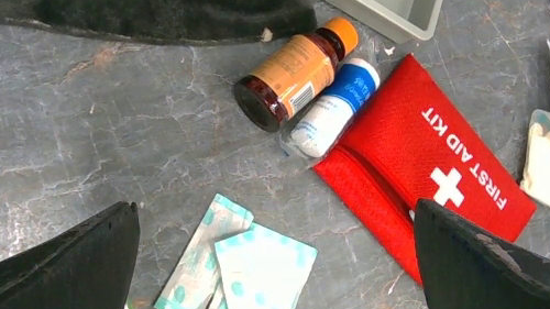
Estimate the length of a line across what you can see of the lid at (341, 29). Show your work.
True size ≈ 2.6 cm
Endpoints: (333, 19), (355, 46)
Size in the image = √((355 − 333)² + (46 − 19)²) = 35 px
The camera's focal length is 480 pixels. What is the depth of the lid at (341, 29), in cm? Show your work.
Distance = focal length × true size / size in the image = 480 × 2.6 / 35 = 35.7 cm
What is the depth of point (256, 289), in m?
0.338
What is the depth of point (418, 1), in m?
0.408
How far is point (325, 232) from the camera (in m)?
0.368
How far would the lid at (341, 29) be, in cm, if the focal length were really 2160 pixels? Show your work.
Distance = focal length × true size / size in the image = 2160 × 2.6 / 35 = 160.5 cm
